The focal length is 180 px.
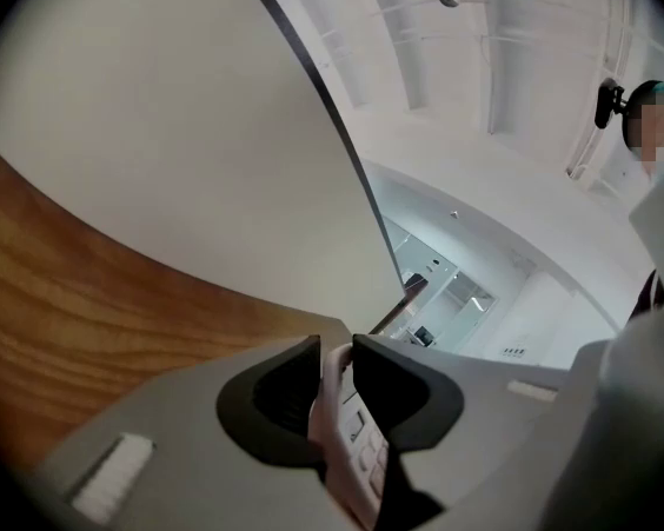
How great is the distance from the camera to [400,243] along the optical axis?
12.174 feet

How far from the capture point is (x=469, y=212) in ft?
4.975

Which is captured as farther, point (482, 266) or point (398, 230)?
point (398, 230)

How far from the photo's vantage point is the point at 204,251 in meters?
0.184

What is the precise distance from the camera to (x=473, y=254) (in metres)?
2.794

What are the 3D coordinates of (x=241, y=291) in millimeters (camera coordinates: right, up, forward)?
(-136, -41, 256)

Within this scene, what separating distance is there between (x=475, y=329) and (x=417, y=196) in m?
2.874

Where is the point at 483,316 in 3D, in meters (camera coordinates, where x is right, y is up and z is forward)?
(2.707, -0.980, 2.563)

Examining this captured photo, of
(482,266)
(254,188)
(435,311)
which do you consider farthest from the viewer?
(435,311)

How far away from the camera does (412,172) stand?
188.5cm

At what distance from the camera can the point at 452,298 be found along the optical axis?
3110 mm

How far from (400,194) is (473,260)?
2113mm

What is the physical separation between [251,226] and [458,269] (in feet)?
12.189

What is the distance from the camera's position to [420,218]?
136.33 inches

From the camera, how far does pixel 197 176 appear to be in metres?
0.134

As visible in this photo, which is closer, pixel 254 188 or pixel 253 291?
pixel 254 188

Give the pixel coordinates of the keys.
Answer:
(363, 462)

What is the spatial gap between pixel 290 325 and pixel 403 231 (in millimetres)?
3954
